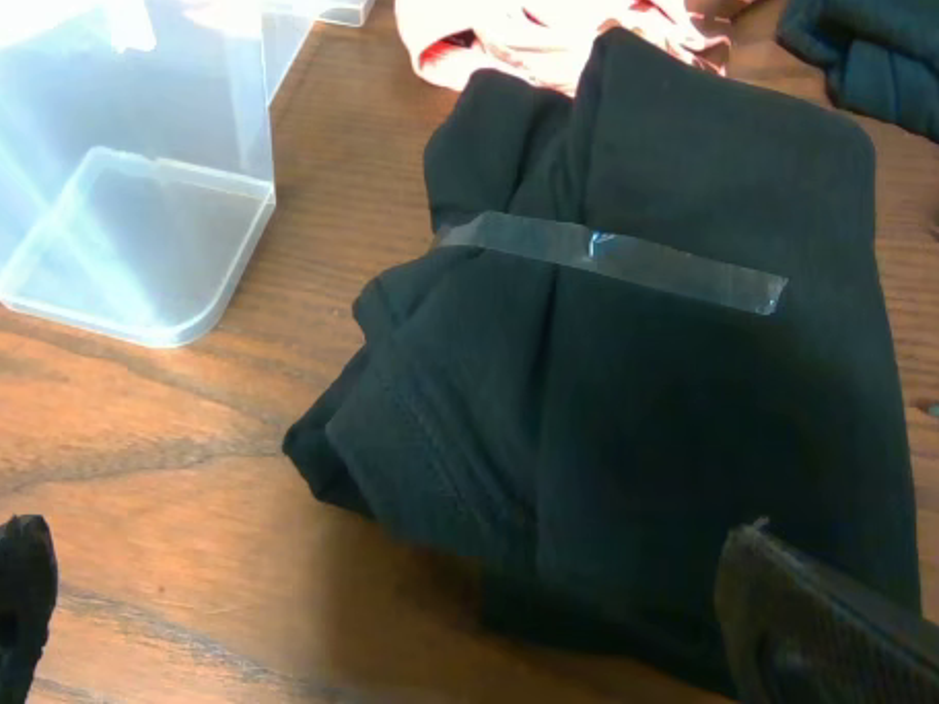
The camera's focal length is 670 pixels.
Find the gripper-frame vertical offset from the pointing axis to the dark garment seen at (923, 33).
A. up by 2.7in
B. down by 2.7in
A
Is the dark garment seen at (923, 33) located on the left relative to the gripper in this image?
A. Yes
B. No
B
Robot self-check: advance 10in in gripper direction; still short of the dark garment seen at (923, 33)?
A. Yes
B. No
B
